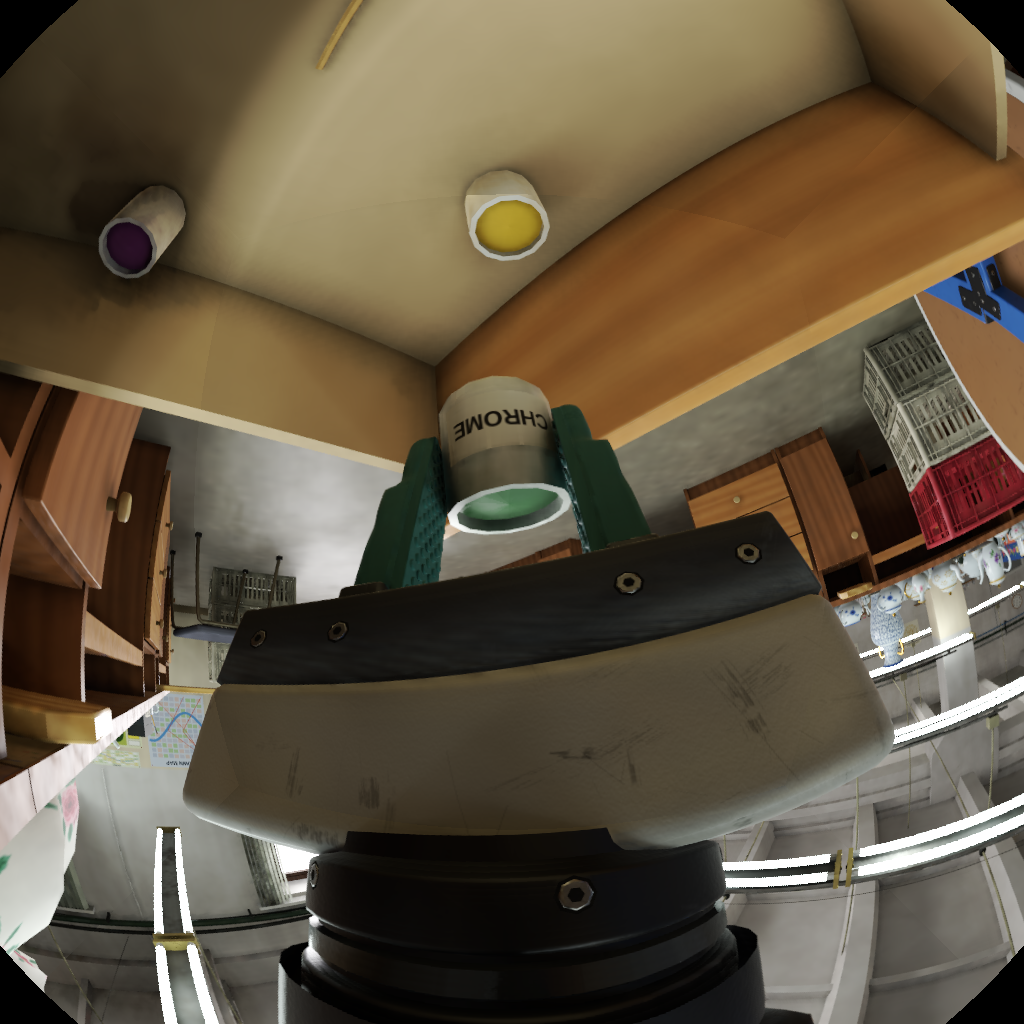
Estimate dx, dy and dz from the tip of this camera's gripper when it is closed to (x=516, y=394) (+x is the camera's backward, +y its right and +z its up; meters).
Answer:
(0.015, 0.007, 0.015)

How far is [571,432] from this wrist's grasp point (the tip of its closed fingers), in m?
0.035

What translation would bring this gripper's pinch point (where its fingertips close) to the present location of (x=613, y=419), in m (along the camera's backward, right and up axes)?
(-0.049, 0.057, 0.022)

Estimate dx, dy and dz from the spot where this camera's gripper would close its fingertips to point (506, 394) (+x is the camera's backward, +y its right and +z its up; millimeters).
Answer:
(17, 3, 14)

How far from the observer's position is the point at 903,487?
1.508m

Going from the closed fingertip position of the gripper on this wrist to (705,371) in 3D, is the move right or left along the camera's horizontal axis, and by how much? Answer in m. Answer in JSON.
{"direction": "right", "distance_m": 0.095}

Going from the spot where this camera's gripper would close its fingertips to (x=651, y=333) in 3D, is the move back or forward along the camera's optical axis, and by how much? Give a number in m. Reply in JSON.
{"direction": "forward", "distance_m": 0.039}

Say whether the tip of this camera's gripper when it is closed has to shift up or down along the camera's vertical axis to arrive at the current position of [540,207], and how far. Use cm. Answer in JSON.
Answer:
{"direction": "up", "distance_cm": 13.5}

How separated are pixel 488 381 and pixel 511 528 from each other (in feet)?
0.188

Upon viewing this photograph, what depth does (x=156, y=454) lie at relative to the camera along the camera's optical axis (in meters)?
0.909

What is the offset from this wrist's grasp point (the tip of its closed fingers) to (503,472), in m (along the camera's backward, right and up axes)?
(0.028, 0.002, -0.014)

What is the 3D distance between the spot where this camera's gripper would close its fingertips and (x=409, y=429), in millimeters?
161

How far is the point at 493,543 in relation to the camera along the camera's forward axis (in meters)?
2.293

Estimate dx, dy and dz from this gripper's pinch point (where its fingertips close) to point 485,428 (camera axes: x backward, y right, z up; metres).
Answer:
(0.022, -0.004, 0.001)

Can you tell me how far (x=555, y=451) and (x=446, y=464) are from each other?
0.038 metres

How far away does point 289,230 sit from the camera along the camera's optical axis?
18.5 centimetres

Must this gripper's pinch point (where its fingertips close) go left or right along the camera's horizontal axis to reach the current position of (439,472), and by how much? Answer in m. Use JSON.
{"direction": "left", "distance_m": 0.021}

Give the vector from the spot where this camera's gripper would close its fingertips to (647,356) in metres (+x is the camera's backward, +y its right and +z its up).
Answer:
(-0.039, 0.075, 0.054)

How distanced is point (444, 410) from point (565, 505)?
5.6cm

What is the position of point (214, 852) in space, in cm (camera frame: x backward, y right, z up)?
(-202.1, -273.3, -312.9)
